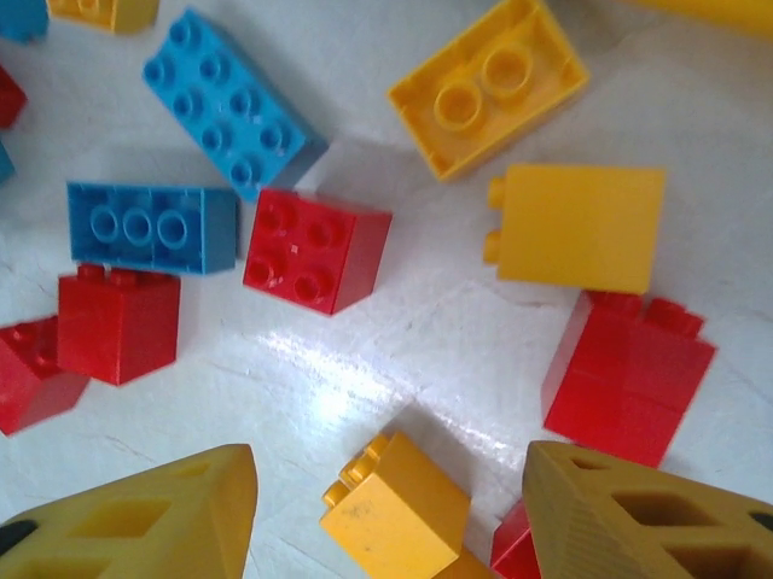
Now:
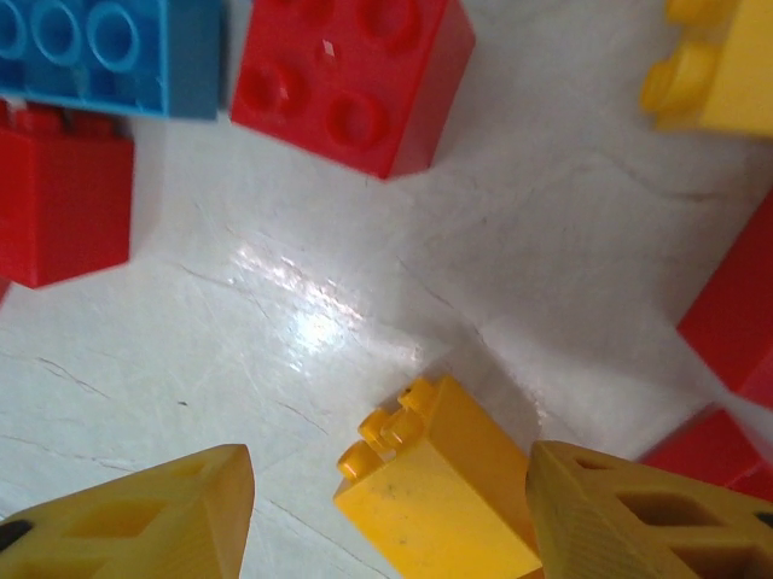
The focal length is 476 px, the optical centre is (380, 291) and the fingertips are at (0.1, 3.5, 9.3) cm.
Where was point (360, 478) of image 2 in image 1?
[336, 505]
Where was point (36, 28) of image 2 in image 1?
[125, 225]
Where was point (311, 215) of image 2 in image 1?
[299, 325]
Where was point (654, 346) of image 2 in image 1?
[529, 401]
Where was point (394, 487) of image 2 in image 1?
[358, 509]
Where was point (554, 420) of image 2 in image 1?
[475, 460]
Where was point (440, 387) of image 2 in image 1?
[392, 439]
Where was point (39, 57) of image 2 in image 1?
[125, 241]
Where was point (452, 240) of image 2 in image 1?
[391, 338]
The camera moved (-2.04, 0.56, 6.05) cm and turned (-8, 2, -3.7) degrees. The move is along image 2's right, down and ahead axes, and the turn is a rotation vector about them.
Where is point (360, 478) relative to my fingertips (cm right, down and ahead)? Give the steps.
In image 1: (336, 505)
Lens distortion: small
Corrected for the turn = (336, 505) rotated by (8, -2, 3.7) degrees = (311, 427)
Shift in y = 427 - 478 = -51 px
Pixels from centre = 427 - 291 = 136 px
Depth = (focal length * move down - pixels from centre * move ahead) / shift = (476 * 0.56 - 136 * 6.05) / (-51) = (266.56 - 822.8) / (-51) = -556.24 / (-51) = 10.9 cm
Right of the camera = (x - centre x) * depth / focal length = (360 - 380) * 10.9 / 476 = -0.5 cm
Down from the camera = (y - centre y) * depth / focal length = (478 - 291) * 10.9 / 476 = 4.3 cm
From the fingertips = (right, down, depth) - fingertips = (-0.5, 4.3, 10.9) - (0.1, 3.5, 9.3) = (-0.6, 0.8, 1.6) cm
Between the fingers? maybe
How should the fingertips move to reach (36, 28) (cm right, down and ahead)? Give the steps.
In image 1: (125, 225)
Lens distortion: small
Corrected for the turn = (125, 225) rotated by (8, -2, 3.7) degrees = (102, 135)
Shift in y = 135 - 28 = 107 px
Pixels from centre = 135 - 291 = -156 px
Depth = (focal length * move down - pixels from centre * move ahead) / shift = (476 * 0.56 - (-156) * 6.05) / 107 = (266.56 - (-943.8)) / 107 = 1210.36 / 107 = 11.3 cm
Right of the camera = (x - centre x) * depth / focal length = (36 - 380) * 11.3 / 476 = -8.2 cm
Down from the camera = (y - centre y) * depth / focal length = (28 - 291) * 11.3 / 476 = -6.2 cm
From the fingertips = (right, down, depth) - fingertips = (-8.2, -6.2, 11.3) - (0.1, 3.5, 9.3) = (-8.3, -9.7, 2.0) cm
Between the fingers? no
